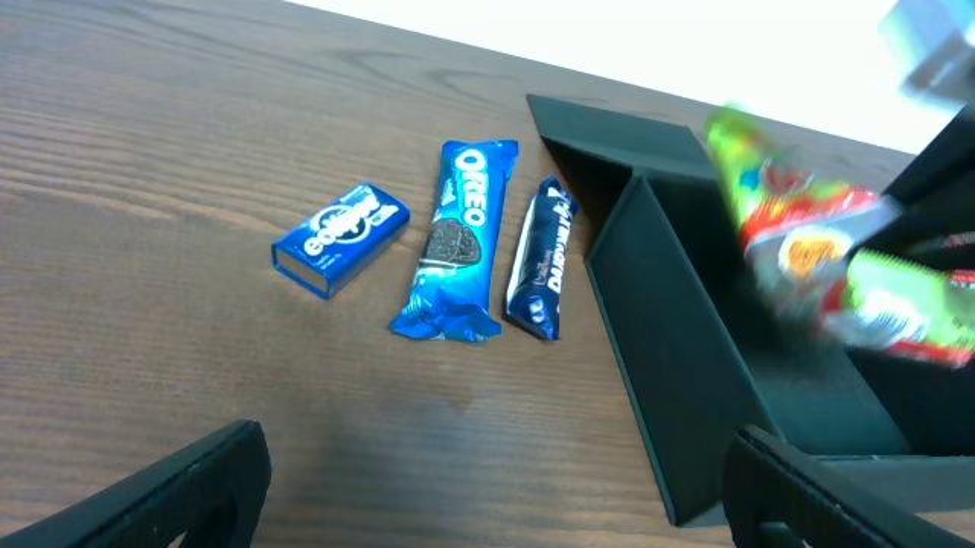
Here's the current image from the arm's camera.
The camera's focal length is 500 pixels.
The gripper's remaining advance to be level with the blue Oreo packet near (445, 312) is 5.9 inches.
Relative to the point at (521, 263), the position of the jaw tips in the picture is lower.
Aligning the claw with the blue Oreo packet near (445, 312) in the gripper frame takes 0.9 inches to the left and 2.3 inches down.
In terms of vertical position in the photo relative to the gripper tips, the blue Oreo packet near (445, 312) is further up.
